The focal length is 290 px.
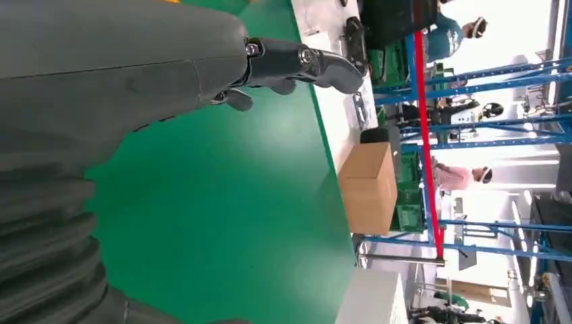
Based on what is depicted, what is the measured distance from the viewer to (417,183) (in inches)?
100.31

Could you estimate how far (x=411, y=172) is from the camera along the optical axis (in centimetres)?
252.7

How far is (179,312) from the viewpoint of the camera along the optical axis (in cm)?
35.8
